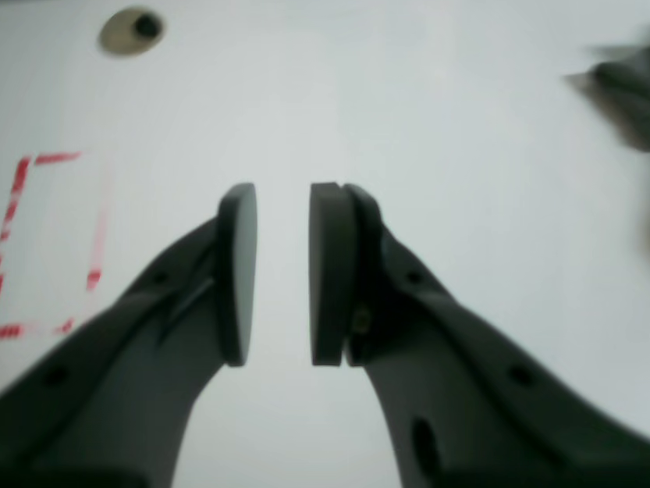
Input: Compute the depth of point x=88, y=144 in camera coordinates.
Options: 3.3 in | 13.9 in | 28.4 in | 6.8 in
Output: 13.9 in
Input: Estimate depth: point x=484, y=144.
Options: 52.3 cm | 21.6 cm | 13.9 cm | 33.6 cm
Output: 33.6 cm
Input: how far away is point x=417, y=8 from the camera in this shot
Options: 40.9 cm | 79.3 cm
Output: 40.9 cm
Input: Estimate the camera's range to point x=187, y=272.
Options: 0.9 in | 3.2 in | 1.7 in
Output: 3.2 in
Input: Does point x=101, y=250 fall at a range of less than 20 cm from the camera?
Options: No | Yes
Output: No
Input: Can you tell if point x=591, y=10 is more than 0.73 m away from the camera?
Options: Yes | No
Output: No
